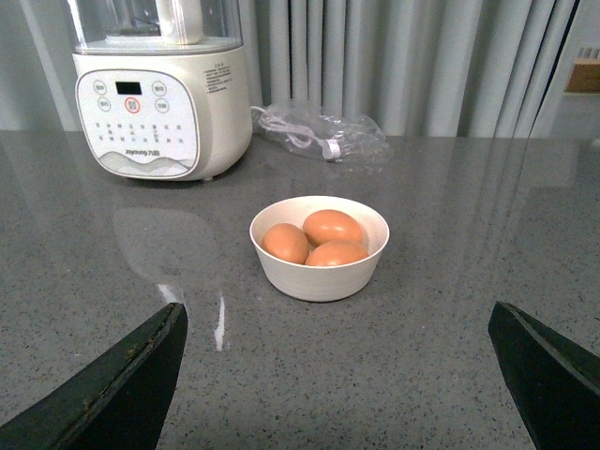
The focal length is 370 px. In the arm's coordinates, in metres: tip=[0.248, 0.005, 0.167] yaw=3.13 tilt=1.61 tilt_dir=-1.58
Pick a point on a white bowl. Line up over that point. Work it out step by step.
White bowl: at (301, 281)
Spot straight below the gripper: below the picture
Error right in the picture ≈ -0.012 m
Error up in the picture ≈ 0.157 m
Picture right, in the arm's axes = (cos(yaw), sin(yaw)) = (cos(3.13), sin(3.13)) = (-1.000, 0.012)
Picture up, in the arm's axes = (-sin(yaw), cos(yaw)) = (-0.012, -1.000)
Move = error right × picture right + error up × picture up = -0.012 × (-1.000, 0.012) + 0.157 × (-0.012, -1.000) = (0.010, -0.157) m
Target = tip + move = (0.248, 0.005) + (0.010, -0.157) = (0.258, -0.152) m
Length of the move = √(0.010² + (-0.157)²) = 0.157 m
Lined up before moving (within 0.02 m)? 0.157 ≥ 0.02, so no
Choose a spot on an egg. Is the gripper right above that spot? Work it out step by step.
Egg: at (284, 239)
Spot straight below the gripper: below the picture
Error right in the picture ≈ -0.025 m
Error up in the picture ≈ 0.196 m
Picture right, in the arm's axes = (cos(yaw), sin(yaw)) = (cos(3.13), sin(3.13)) = (-1.000, 0.012)
Picture up, in the arm's axes = (-sin(yaw), cos(yaw)) = (-0.012, -1.000)
Move = error right × picture right + error up × picture up = -0.025 × (-1.000, 0.012) + 0.196 × (-0.012, -1.000) = (0.023, -0.196) m
Target = tip + move = (0.248, 0.005) + (0.023, -0.196) = (0.271, -0.191) m
Length of the move = √(0.023² + (-0.196)²) = 0.197 m
Lined up (within 0.02 m)? 0.197 ≥ 0.02, so no
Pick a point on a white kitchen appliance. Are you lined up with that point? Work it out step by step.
White kitchen appliance: at (163, 102)
Spot straight below the gripper: below the picture
Error right in the picture ≈ -0.169 m
Error up in the picture ≈ 0.369 m
Picture right, in the arm's axes = (cos(yaw), sin(yaw)) = (cos(3.13), sin(3.13)) = (-1.000, 0.012)
Picture up, in the arm's axes = (-sin(yaw), cos(yaw)) = (-0.012, -1.000)
Move = error right × picture right + error up × picture up = -0.169 × (-1.000, 0.012) + 0.369 × (-0.012, -1.000) = (0.165, -0.371) m
Target = tip + move = (0.248, 0.005) + (0.165, -0.371) = (0.413, -0.366) m
Length of the move = √(0.165² + (-0.371)²) = 0.406 m
Lined up (within 0.02 m)? 0.406 ≥ 0.02, so no
